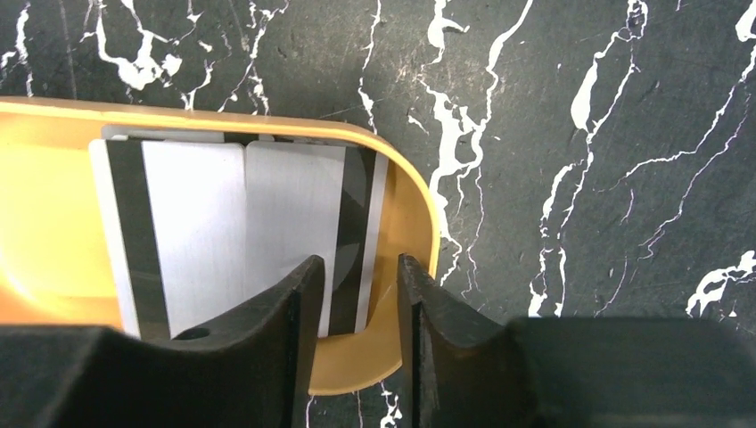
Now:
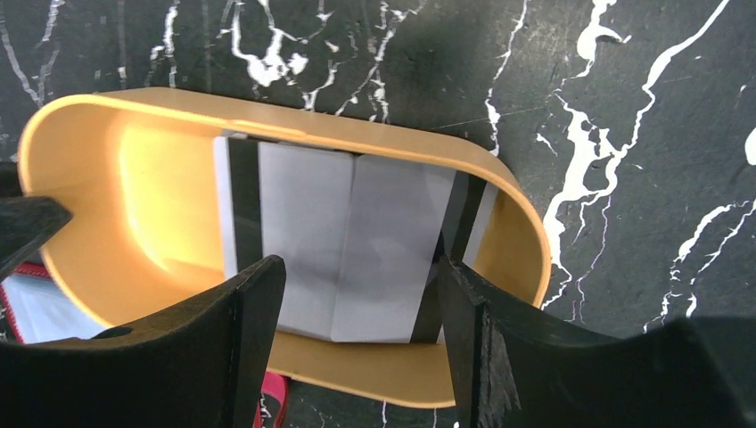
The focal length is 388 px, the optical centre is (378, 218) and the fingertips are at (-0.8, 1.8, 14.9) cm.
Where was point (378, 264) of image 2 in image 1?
[283, 253]
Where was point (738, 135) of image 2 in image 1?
[564, 105]
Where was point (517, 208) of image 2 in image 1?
[407, 178]
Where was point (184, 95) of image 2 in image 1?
[47, 100]
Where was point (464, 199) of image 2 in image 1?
[356, 178]
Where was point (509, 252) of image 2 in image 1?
[404, 229]
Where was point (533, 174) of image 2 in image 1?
[411, 153]
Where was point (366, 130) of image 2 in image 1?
[251, 118]
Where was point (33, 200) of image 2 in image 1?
out of view
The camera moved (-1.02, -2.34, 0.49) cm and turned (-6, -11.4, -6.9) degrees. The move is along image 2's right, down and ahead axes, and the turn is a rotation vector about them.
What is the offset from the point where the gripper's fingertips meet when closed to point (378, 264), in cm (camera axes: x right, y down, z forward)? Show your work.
In image 1: (283, 253)
Lens distortion: small
Corrected for the turn = (283, 253) rotated by (6, 11.4, 6.9) degrees = (361, 205)
Parallax in y = 205 - 264 = -59 px
Pixels from centre = 205 - 218 = -13 px
Depth = (focal length × move down - pixels from centre × move ahead) / parallax = (388 × (-2.34) - (-13) × 0.49) / (-59) = (-907.92 - (-6.37)) / (-59) = -901.55 / (-59) = 15.3 cm
Right of the camera = (x - centre x) × depth / focal length = (378 - 378) × 15.3 / 388 = 0.0 cm
Down from the camera = (y - centre y) × depth / focal length = (264 - 218) × 15.3 / 388 = 1.8 cm
From the fingertips = (right, down, depth) - fingertips = (0.0, 1.8, 15.3) - (-0.8, 1.8, 14.9) = (0.8, 0.0, 0.4) cm
Is that point where the fingertips would close? yes
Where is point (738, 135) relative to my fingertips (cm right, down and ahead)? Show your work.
In image 1: (564, 105)
Lens distortion: small
Corrected for the turn = (564, 105) rotated by (6, 11.4, 6.9) degrees = (698, 73)
Parallax in y = 73 - 135 = -62 px
Pixels from centre = 73 - 218 = -145 px
Depth = (focal length × move down - pixels from centre × move ahead) / parallax = (388 × (-2.34) - (-145) × 0.49) / (-62) = (-907.92 - (-71.05)) / (-62) = -836.87 / (-62) = 13.5 cm
Right of the camera ≈ 12.7 cm
Down from the camera ≈ -2.9 cm
From the fingertips = (right, down, depth) - fingertips = (12.7, -2.9, 13.5) - (-0.8, 1.8, 14.9) = (13.5, -4.7, -1.4) cm
Is that point where the fingertips would close? no
